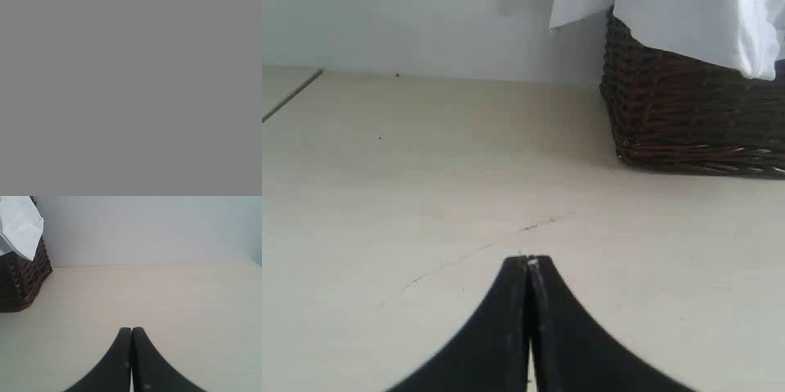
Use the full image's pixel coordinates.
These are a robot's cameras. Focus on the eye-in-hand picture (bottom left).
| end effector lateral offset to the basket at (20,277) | Left: 23.7 cm. |
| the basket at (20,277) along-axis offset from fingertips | 32.6 cm. |
